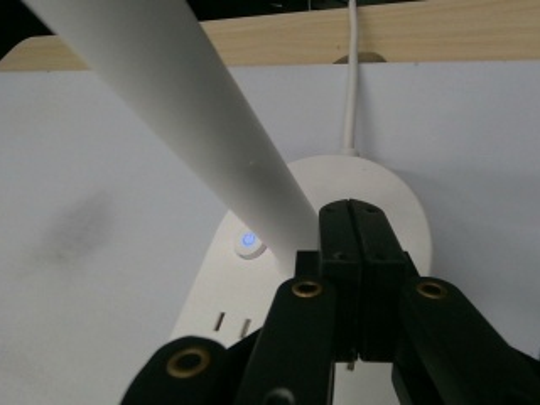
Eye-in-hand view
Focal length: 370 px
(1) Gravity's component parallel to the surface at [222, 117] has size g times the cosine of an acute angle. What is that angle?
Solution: 3 degrees
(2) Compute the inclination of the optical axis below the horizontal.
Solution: 51 degrees
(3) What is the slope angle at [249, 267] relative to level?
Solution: 0 degrees
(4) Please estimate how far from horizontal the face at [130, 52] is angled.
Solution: 86 degrees
